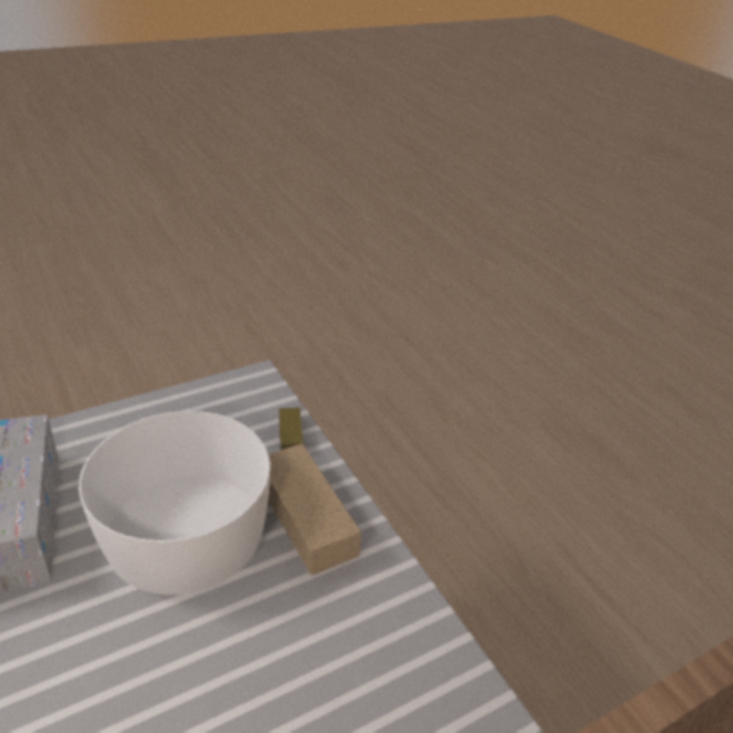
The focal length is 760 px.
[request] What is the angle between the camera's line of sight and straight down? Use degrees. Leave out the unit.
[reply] 53
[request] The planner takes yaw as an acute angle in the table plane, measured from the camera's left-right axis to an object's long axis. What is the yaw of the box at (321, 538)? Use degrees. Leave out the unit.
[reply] 62
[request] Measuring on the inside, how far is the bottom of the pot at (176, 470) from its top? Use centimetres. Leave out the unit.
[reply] 10
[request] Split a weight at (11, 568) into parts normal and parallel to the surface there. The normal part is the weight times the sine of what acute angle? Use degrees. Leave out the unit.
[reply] 0
